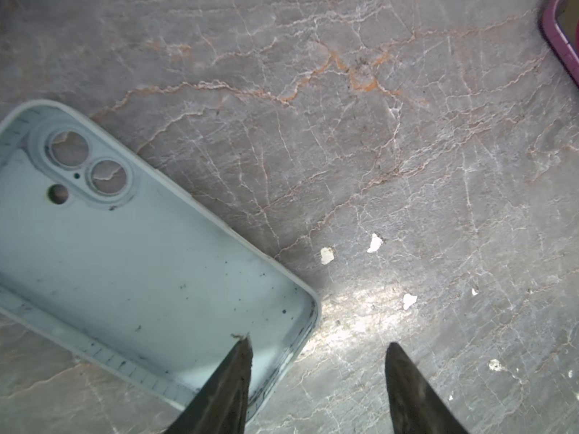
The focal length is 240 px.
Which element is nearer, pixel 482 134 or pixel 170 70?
pixel 170 70

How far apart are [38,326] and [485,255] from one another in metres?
0.24

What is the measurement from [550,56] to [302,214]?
206 millimetres

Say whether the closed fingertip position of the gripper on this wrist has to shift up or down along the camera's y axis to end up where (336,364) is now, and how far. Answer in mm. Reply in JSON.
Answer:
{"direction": "down", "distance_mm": 29}

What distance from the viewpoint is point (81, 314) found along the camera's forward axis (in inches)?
4.72

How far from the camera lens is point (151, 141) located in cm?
12.1

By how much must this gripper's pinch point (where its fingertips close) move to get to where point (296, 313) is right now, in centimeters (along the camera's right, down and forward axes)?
(-0.6, -0.1, 3.8)

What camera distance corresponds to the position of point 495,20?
0.466 feet

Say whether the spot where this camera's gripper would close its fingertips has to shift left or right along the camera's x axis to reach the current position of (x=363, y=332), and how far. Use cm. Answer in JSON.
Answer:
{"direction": "right", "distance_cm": 3.3}

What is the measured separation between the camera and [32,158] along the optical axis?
115 mm

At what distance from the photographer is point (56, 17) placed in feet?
0.38

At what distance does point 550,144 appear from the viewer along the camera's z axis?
0.496 ft

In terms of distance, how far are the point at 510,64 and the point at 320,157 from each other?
14.8 centimetres

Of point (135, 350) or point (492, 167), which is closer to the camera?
point (135, 350)

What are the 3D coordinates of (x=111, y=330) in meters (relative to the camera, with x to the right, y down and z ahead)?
(-0.080, 0.048, 0.121)

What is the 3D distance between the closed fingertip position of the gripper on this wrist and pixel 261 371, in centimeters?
5.2

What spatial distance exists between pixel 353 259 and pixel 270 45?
0.12 m

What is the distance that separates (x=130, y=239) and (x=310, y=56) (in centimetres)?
12.3

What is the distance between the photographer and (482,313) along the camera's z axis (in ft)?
0.49

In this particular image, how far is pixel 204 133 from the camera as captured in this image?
123mm

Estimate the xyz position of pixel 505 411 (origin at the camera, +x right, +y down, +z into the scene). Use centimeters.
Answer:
(15.2, 12.9, 15.4)

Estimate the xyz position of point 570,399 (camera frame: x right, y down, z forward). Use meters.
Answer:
(0.217, 0.132, 0.162)

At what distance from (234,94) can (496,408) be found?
0.823ft

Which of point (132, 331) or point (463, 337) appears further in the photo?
point (463, 337)

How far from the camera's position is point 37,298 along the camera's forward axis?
117 millimetres
